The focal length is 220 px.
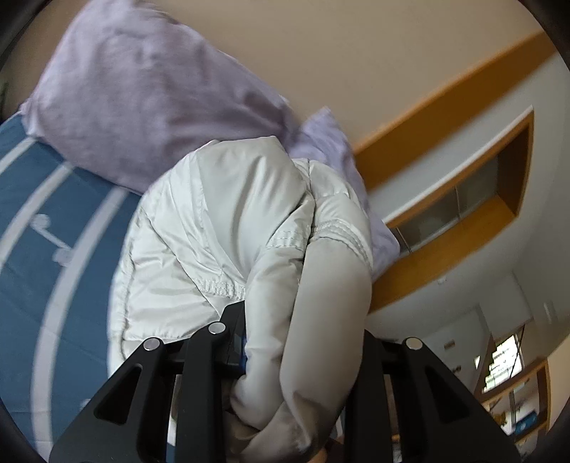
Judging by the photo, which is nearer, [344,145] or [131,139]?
[131,139]

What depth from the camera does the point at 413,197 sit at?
0.765 metres

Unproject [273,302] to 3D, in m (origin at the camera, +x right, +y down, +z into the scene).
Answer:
(-0.004, 0.026, 0.080)

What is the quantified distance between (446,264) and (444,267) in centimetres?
3.6

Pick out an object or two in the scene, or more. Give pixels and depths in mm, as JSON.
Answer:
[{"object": "jacket", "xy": [321, 302], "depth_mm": 74}]

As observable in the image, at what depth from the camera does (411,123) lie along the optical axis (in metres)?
0.514

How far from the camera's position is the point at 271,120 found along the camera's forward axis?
1.292 ft

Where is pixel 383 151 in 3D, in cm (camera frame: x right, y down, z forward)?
(30.2, -25.0, 58.5)

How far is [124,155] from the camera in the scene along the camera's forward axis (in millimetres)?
291

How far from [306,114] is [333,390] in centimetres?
52.4

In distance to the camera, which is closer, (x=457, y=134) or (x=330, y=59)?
(x=330, y=59)

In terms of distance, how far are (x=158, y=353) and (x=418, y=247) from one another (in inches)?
77.46

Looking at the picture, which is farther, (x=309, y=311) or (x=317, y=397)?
(x=309, y=311)

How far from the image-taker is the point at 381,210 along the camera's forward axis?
2.618 ft

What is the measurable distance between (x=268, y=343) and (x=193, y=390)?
0.101ft

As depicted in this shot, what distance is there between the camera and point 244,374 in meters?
0.067

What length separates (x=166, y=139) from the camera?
0.985 feet

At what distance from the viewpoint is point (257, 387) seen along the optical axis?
0.199 feet
